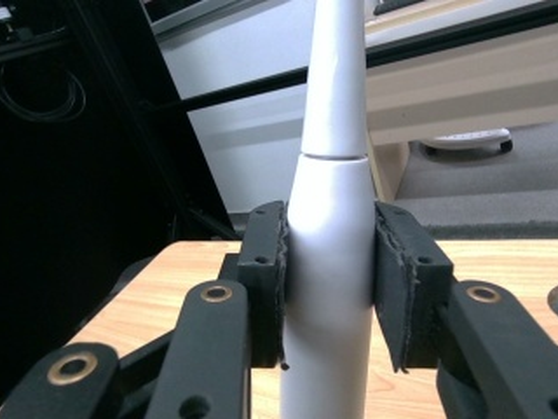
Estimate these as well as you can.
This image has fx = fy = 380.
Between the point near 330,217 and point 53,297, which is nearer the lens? the point near 330,217
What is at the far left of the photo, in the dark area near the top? It looks like a loop of dark cable.
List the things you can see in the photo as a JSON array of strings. ["black gripper fingers", "smooth white tapered object", "light wood-grain surface", "dark bars", "pale panels", "grey floor", "white object with dark wheels", "dark cable"]
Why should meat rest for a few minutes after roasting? Resting lets the juices settle back into the meat, so less runs out when it is cut.
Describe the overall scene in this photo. A black gripper holds a smooth white object that tapers towards the top and has a thin seam around it. Below is a light wood-grain surface, and behind it are dark bars, pale panels and a grey floor.
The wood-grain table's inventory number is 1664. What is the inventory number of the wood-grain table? It is 1664.
